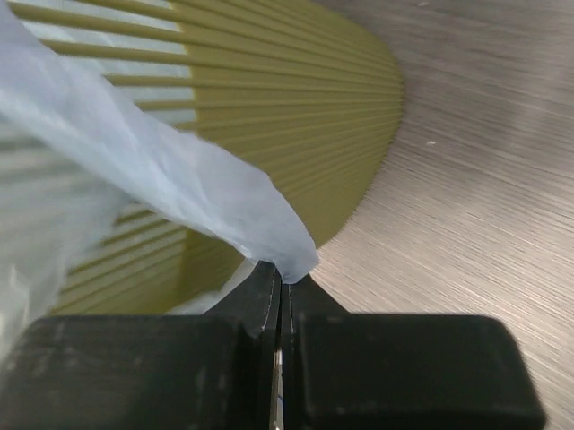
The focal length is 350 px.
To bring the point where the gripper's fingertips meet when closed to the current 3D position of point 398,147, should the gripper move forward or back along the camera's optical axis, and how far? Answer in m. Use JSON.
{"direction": "forward", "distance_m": 0.114}

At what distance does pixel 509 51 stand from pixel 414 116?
0.07m

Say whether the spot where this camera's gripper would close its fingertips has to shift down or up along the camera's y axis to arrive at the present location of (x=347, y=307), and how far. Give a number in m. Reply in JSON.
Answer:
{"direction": "down", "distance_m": 0.070}

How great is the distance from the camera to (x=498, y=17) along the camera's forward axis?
8.13 inches

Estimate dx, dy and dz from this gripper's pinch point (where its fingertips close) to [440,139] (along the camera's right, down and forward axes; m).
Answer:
(0.109, -0.071, 0.094)

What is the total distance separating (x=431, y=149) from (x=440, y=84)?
0.04 m

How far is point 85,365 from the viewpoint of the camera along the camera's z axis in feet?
0.10

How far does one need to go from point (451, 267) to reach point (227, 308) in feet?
0.74

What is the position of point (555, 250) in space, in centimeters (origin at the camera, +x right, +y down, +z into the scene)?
(16.9, 2.3, 21.9)

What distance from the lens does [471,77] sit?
0.22m

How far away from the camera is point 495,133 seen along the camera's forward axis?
0.22 meters

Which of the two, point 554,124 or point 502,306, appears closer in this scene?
point 554,124

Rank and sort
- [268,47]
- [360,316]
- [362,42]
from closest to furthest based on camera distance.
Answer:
[360,316]
[268,47]
[362,42]

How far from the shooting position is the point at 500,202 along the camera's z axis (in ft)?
0.76

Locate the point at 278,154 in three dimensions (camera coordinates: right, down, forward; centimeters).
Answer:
(-0.4, -2.4, 14.3)

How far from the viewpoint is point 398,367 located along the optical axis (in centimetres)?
3.1

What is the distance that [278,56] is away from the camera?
12.8 cm

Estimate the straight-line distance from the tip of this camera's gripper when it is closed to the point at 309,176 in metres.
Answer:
0.04

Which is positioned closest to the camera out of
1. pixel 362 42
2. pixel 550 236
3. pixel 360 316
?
pixel 360 316

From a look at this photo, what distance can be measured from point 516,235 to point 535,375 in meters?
0.10

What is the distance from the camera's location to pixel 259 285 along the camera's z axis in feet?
0.33

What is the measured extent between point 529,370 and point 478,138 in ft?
0.55

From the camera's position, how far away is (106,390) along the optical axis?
30 millimetres

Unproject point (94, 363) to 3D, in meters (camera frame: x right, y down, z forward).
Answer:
(-0.017, 0.013, 0.031)

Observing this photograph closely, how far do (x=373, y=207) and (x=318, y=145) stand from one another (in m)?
0.14

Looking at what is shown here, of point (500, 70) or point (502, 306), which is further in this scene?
point (502, 306)

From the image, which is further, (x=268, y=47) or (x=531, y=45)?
(x=531, y=45)
